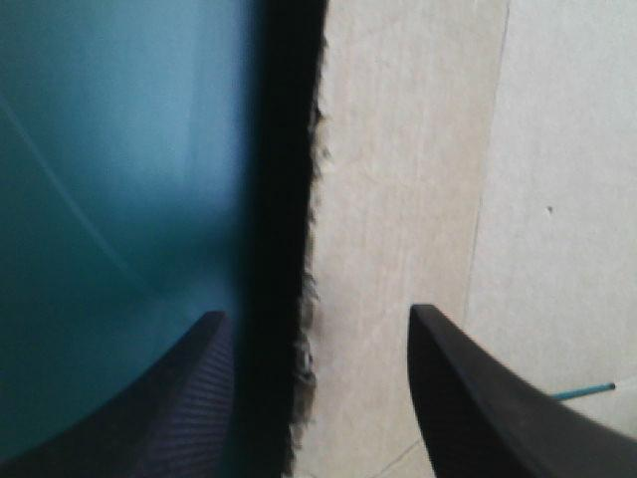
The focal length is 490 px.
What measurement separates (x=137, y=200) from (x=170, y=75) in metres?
0.037

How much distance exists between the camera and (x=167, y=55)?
0.138 metres

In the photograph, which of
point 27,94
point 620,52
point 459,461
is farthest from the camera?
point 620,52

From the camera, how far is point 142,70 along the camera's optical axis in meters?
0.136

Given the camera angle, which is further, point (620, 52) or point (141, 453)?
point (620, 52)

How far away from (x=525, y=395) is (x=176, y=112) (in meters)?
0.112

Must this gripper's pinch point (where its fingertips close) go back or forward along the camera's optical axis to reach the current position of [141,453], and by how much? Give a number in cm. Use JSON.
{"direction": "back", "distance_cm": 5.6}

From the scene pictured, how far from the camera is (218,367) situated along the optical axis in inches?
4.05

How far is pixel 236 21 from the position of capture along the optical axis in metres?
0.144

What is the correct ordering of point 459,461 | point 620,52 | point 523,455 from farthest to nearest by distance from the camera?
point 620,52 → point 459,461 → point 523,455

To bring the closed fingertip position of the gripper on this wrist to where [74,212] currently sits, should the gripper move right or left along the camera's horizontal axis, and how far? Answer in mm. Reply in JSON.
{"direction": "left", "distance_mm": 67}

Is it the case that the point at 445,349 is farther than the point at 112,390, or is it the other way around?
the point at 112,390

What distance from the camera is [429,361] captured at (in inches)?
3.93

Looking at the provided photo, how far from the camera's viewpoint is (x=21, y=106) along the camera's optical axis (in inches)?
4.95

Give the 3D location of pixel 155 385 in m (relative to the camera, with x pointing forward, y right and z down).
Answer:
(0.084, -0.027, 0.029)

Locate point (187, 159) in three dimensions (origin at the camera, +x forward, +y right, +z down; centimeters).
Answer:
(14.5, -3.7, -1.6)

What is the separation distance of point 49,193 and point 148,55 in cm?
4.6

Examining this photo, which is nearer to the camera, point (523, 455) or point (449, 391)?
point (523, 455)

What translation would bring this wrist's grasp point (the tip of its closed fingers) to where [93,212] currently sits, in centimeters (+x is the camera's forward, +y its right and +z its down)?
(1.7, -6.3, -3.2)

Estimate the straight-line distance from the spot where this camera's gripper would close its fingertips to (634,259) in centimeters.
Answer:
21.1

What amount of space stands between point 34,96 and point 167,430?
0.314 feet

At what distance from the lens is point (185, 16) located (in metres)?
0.138

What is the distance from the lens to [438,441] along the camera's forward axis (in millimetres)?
98

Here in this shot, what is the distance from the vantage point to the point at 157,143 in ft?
0.462

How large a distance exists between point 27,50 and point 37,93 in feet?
0.034

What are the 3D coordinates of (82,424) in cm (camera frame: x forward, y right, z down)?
(7.3, -3.4, 3.1)

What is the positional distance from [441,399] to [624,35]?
20.4 centimetres
